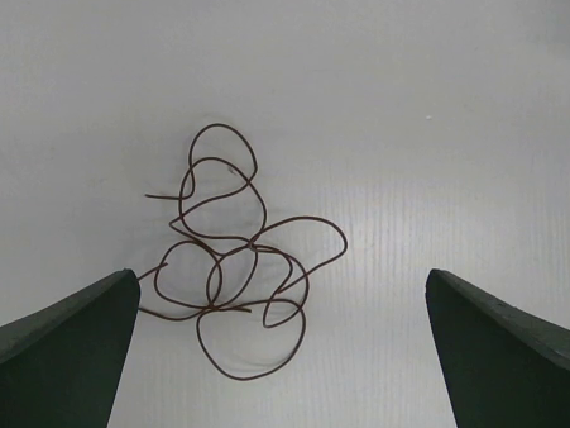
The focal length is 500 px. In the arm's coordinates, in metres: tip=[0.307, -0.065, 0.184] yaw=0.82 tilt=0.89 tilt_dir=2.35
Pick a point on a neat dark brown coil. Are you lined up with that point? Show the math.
Neat dark brown coil: at (298, 274)
Spot straight below the gripper: (271, 253)
Gap right in the image ≈ 0.018 m
Gap up in the image ≈ -0.013 m
Image right, in the arm's axes = (cos(yaw), sin(yaw)) = (cos(0.82), sin(0.82)) = (0.682, 0.731)
Image up, in the arm's axes = (-sin(yaw), cos(yaw)) = (-0.731, 0.682)
Move = gap right · image right + gap up · image up = 0.018 · (0.682, 0.731) + (-0.013) · (-0.731, 0.682) = (0.022, 0.004) m
Goal = tip + move = (0.307, -0.065) + (0.022, 0.004) = (0.329, -0.061) m
Length of the move = √(0.022² + 0.004²) = 0.022 m
Lined up (within 0.02 m)? 0.022 ≥ 0.02, so no
